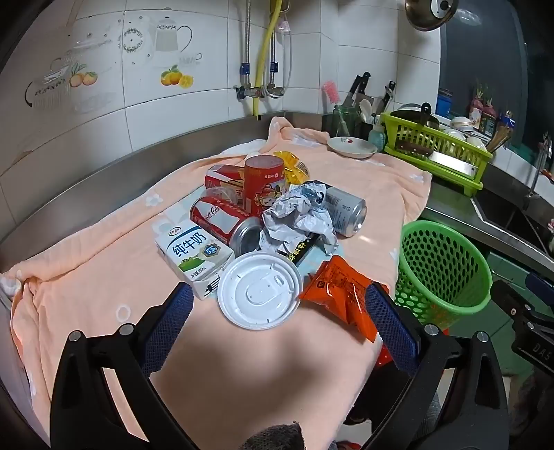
- From where this photo was taken, how far away is the spot at (119, 215)? No need to be exact.
- 34 cm
- Give me the depth of the spot at (124, 106). No need to be exact.
- 32 cm
- I want the one farther from the camera, the spot at (204, 352) or the spot at (355, 105).
- the spot at (355, 105)
- Is the spot at (410, 146) or is the spot at (180, 133) the farther one from the camera?
- the spot at (410, 146)
- The spot at (124, 106) from the spot at (355, 105), distance? No need to be exact.
- 83 cm
- The spot at (332, 302) is less than 40 cm from camera, true? Write 1 for yes and 0 for no.
- 1
- what is distance between the spot at (180, 133) and the spot at (204, 352)
No need to be exact.
- 50 cm
